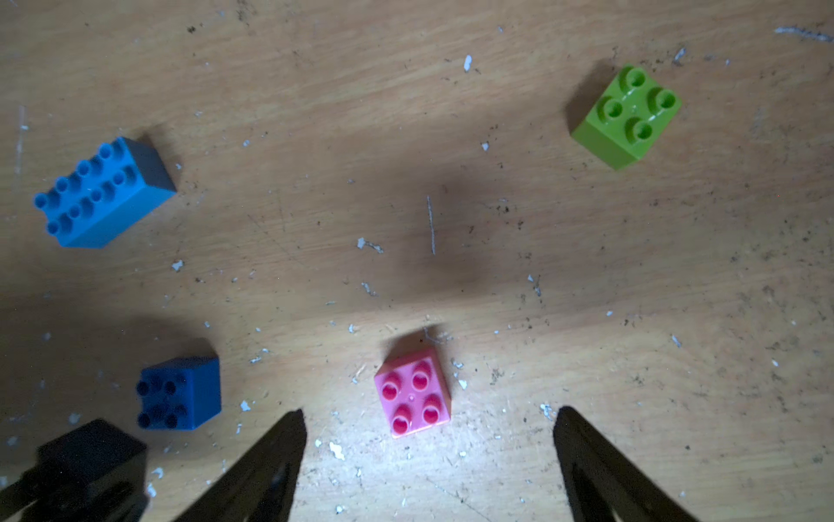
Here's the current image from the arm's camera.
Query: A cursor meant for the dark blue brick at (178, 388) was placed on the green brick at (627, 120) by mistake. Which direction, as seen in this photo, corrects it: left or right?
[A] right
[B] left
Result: [B] left
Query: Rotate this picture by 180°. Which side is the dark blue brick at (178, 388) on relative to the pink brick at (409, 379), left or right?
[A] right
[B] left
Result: [A] right
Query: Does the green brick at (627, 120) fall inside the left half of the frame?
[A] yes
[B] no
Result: [B] no
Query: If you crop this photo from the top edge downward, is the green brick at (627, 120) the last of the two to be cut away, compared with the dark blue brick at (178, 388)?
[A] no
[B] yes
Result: [A] no
